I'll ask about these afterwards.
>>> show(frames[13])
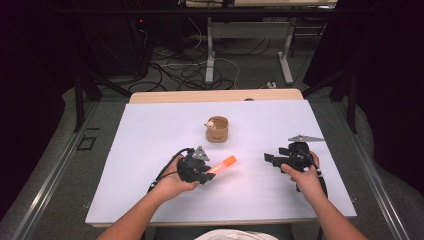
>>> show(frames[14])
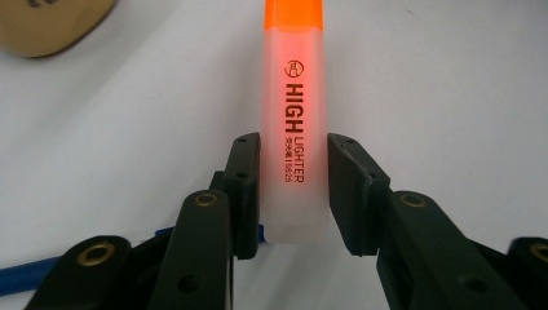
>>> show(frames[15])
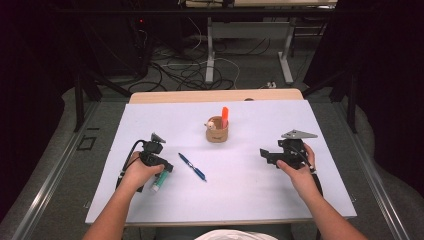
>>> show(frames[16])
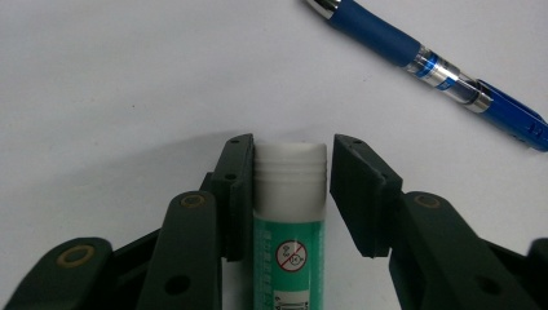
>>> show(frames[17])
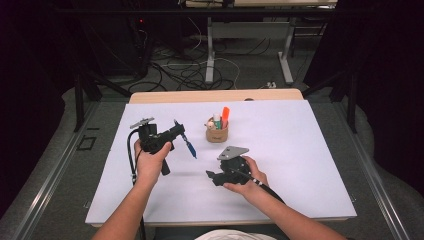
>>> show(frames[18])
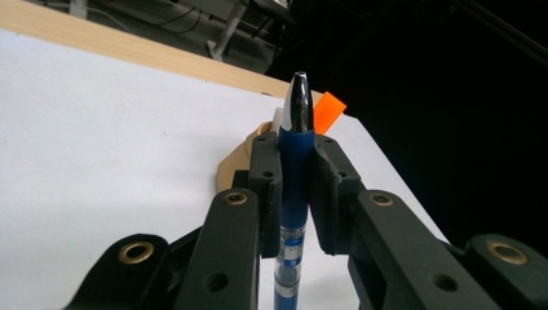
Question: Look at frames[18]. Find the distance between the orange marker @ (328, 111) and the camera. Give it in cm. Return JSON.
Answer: {"answer_cm": 26.0}

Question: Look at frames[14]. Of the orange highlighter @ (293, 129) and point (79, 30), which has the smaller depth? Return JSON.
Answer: {"answer": "orange highlighter @ (293, 129)"}

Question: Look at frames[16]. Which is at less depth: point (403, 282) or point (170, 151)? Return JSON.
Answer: {"answer": "point (403, 282)"}

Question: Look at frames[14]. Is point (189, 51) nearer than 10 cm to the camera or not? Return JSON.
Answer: {"answer": false}

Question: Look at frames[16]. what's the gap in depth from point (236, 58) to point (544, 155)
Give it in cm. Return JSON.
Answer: {"answer_cm": 3.7}

